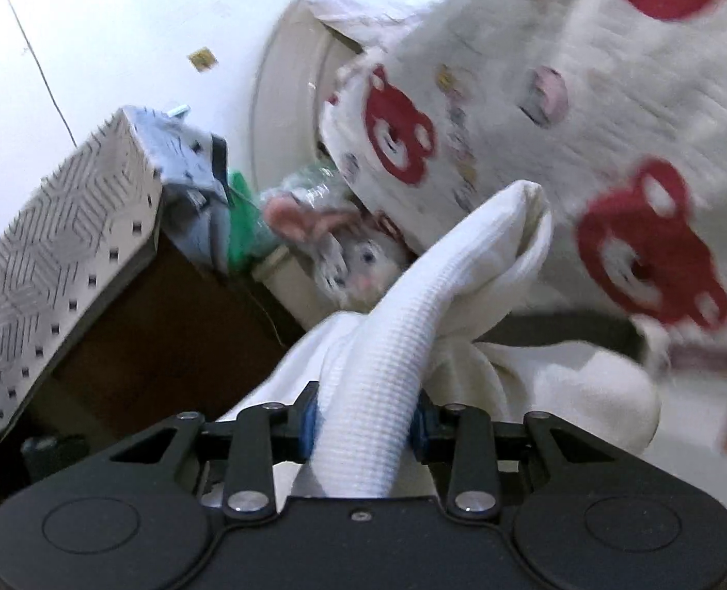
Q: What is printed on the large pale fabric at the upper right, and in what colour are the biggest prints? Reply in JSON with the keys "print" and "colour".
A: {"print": "bear faces", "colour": "red"}
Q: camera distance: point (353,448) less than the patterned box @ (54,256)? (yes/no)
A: Yes.
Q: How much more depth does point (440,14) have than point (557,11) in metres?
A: 0.155
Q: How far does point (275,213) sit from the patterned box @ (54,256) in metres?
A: 0.467
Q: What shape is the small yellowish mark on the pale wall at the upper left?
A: It is roughly square.
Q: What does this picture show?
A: A black gripper holds a white cloth in a cluttered room, with a plush toy, a patterned box-like object and a bear-print fabric behind it.
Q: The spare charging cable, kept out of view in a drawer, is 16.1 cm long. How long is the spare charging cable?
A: The spare charging cable is 16.1 cm long.
